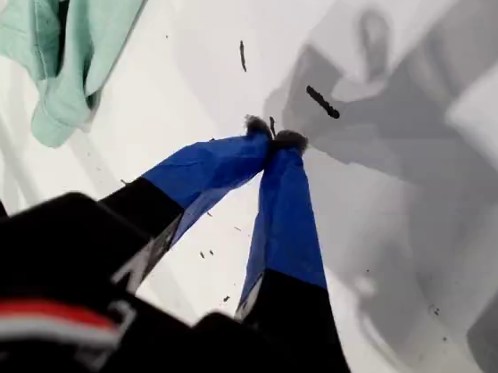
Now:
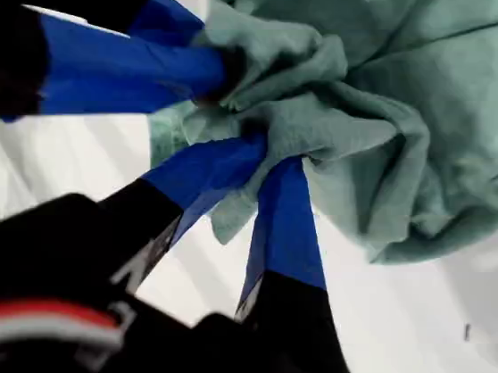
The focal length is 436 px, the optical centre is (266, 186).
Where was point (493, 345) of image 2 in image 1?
[270, 74]
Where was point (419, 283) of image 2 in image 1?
[192, 11]
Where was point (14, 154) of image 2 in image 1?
out of view
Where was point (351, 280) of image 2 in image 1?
[143, 47]
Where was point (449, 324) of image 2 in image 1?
[227, 62]
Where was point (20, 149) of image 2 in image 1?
out of view
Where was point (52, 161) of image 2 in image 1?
out of view
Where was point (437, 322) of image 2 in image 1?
[217, 66]
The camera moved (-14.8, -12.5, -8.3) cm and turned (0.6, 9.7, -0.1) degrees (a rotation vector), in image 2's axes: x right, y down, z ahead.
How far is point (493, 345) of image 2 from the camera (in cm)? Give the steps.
In image 1: (270, 74)
Lens distortion: small
Corrected for the turn = (270, 74) rotated by (-0.6, -9.7, 0.1) degrees = (196, 77)
Parallax in x = 196 - 493 = -297 px
Pixels from centre = 196 - 266 = -70 px
Depth = (focal length * move right - pixels from centre * move ahead) / parallax = (436 * (-14.8) - (-70) * (-8.3)) / (-297) = (-6452.8 - 581) / (-297) = -7033.8 / (-297) = 23.7 cm
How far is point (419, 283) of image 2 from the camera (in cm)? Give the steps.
In image 1: (192, 11)
Lens distortion: small
Corrected for the turn = (192, 11) rotated by (-0.6, -9.7, 0.1) degrees = (114, 8)
Parallax in x = 114 - 419 = -305 px
Pixels from centre = 114 - 266 = -152 px
Depth = (focal length * move right - pixels from centre * move ahead) / parallax = (436 * (-14.8) - (-152) * (-8.3)) / (-305) = (-6452.8 - 1261.6) / (-305) = -7714.4 / (-305) = 25.3 cm
